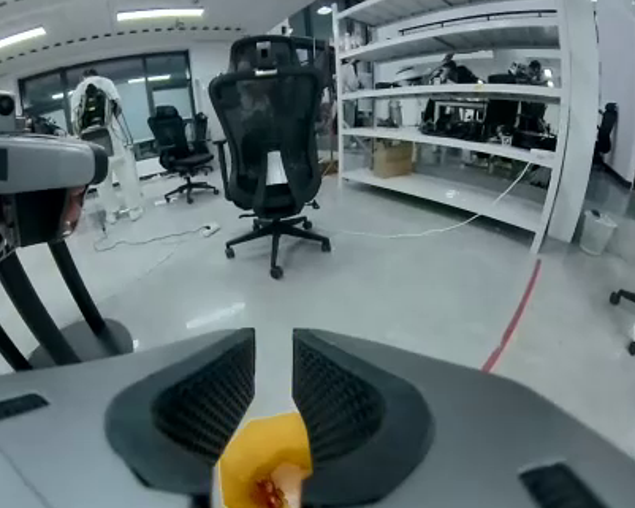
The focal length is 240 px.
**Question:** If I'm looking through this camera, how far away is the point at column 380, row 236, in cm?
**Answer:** Somewhere near 176.0 centimetres.

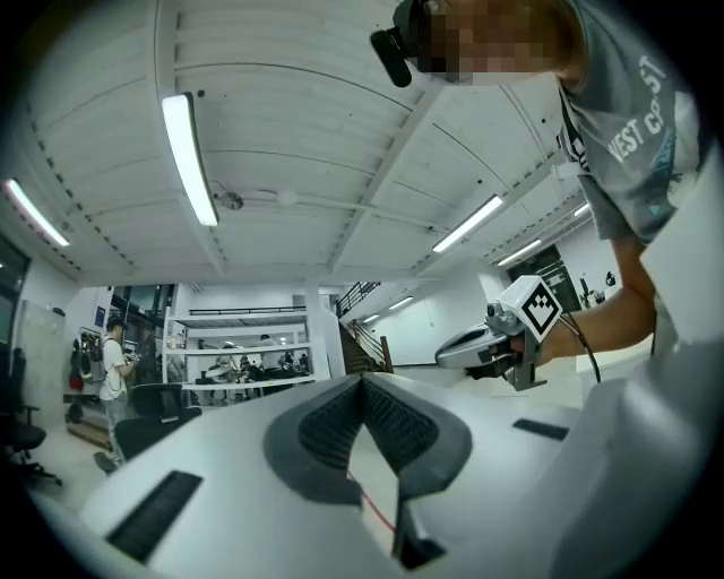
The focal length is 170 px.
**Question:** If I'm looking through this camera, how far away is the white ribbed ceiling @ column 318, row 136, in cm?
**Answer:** Somewhere near 119.6 centimetres.

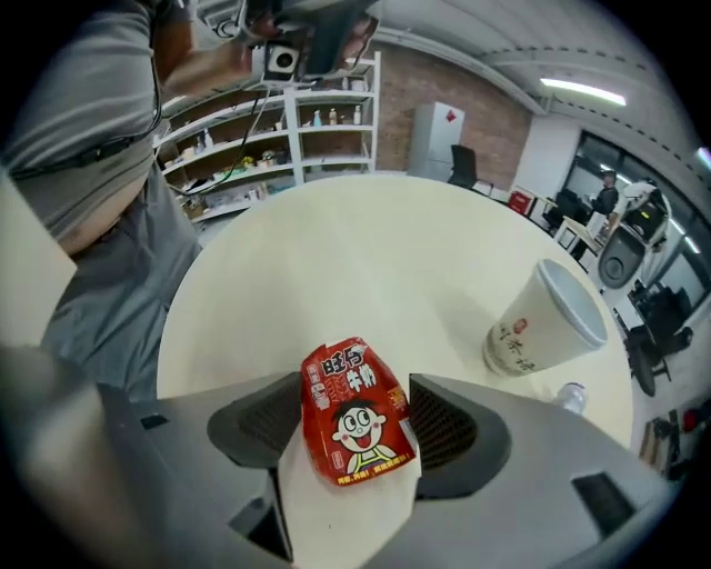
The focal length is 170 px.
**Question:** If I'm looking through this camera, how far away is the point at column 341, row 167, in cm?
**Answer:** Somewhere near 231.3 centimetres.

